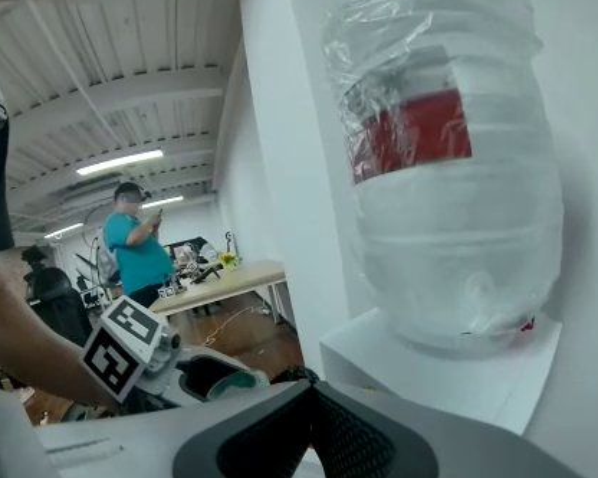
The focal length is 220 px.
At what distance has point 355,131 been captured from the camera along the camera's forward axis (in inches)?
9.37

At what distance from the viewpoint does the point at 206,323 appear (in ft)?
8.772

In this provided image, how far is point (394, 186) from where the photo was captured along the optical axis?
208mm

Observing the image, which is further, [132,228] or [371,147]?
[132,228]

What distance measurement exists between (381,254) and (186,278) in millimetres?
1959

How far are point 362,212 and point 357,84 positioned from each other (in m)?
0.146

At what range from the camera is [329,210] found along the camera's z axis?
587mm

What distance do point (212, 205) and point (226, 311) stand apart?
8.694 feet

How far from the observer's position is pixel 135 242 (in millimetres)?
1376

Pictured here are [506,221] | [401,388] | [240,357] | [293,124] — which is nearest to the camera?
[506,221]

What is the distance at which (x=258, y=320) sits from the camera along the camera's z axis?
249.5 cm

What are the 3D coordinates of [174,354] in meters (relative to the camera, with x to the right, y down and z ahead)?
(-0.153, 0.132, 0.221)

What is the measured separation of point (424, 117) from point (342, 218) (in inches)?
15.95

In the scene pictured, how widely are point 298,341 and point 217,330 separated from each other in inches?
45.48

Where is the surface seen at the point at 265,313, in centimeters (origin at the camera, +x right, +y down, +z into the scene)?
(-44.3, 93.2, 265.5)

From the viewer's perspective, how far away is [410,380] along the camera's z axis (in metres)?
0.196

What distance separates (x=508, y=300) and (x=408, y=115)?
0.658ft

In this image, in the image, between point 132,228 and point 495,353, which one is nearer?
point 495,353

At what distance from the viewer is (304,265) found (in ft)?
2.736

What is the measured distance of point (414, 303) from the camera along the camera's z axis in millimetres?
225

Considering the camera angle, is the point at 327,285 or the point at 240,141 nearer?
the point at 327,285

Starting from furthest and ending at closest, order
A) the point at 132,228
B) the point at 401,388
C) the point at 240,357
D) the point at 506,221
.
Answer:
1. the point at 240,357
2. the point at 132,228
3. the point at 401,388
4. the point at 506,221

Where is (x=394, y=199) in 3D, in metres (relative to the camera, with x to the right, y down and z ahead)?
(0.097, -0.043, 0.212)
